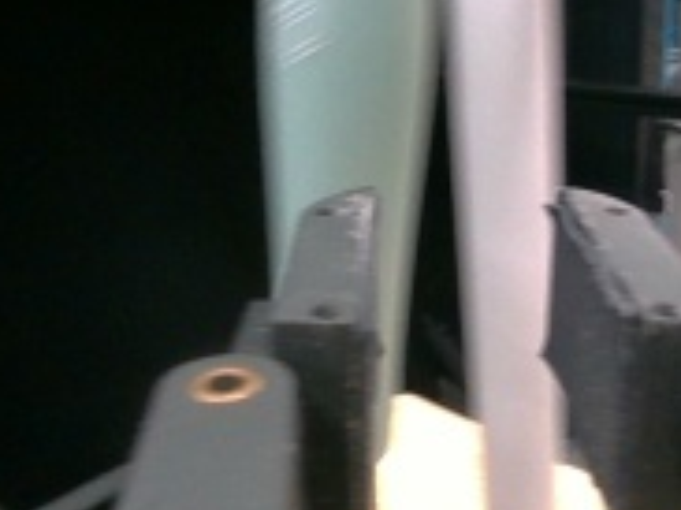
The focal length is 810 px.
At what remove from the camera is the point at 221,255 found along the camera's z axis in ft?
4.600

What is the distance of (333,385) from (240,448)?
0.015 m

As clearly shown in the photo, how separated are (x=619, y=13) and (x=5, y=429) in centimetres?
119.4

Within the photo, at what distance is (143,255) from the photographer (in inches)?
51.50

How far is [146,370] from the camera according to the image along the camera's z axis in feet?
4.479

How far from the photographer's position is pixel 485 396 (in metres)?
0.177

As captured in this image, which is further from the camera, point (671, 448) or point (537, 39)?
point (537, 39)

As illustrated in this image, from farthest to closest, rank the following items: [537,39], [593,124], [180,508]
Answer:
[593,124] → [537,39] → [180,508]

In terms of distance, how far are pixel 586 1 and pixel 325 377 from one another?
4.787ft

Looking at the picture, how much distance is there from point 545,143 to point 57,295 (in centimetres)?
117.7

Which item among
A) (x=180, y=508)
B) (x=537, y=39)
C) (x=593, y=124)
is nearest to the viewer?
(x=180, y=508)

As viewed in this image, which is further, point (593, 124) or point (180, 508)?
point (593, 124)

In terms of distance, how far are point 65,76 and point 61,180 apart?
148 millimetres

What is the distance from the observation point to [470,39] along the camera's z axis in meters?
0.147

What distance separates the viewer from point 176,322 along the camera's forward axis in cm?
137.7

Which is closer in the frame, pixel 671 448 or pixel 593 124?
pixel 671 448

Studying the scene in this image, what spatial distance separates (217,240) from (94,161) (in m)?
0.255

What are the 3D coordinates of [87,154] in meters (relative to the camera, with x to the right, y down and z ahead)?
(-0.364, -0.147, 1.213)

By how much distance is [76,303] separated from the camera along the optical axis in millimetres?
1261

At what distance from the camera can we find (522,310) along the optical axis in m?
0.166

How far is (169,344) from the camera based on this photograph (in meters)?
1.381

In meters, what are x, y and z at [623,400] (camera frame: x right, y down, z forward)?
(0.027, 0.014, 0.076)

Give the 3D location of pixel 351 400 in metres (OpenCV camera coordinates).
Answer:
(0.001, 0.014, 0.078)
